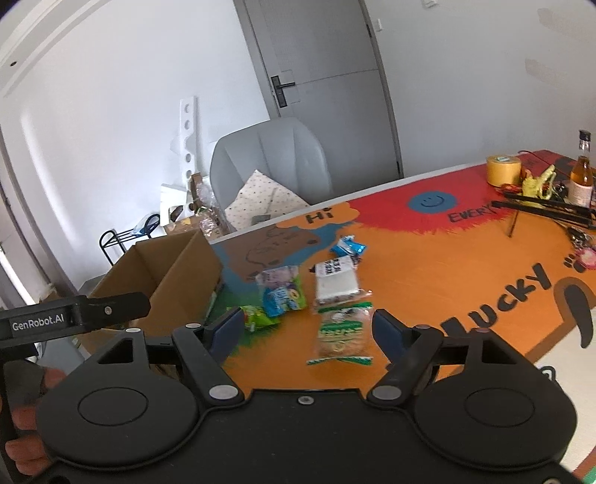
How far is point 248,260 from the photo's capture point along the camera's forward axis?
49.0cm

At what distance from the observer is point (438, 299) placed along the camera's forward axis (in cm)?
29.5

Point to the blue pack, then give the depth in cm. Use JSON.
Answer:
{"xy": [279, 294], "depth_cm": 34.0}

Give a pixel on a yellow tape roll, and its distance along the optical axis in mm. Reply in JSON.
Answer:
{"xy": [503, 169], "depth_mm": 436}

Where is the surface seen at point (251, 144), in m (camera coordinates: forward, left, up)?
(1.110, 0.232, 0.431)

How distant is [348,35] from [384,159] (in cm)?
101.0

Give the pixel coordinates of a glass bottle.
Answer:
(583,178)

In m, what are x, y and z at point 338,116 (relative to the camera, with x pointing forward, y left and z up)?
(1.842, -0.234, 0.935)

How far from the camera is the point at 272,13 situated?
4.609 ft

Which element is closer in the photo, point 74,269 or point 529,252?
point 529,252

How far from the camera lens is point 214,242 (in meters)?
0.596

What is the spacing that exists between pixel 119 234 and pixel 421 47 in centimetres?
263.2

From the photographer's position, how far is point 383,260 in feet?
1.265

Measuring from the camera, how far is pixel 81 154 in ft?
5.435

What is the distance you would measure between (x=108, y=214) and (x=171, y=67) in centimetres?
132.6

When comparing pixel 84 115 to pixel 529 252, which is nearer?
pixel 529 252

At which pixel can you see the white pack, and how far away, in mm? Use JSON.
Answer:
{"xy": [335, 281], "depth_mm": 341}

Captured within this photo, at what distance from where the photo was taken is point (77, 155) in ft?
5.420

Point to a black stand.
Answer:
[544, 204]

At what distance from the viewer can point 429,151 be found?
152.8 cm

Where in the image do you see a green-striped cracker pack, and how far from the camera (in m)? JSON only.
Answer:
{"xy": [343, 331], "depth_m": 0.273}

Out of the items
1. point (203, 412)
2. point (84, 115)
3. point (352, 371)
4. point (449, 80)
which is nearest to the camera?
point (203, 412)

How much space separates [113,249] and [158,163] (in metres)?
0.964
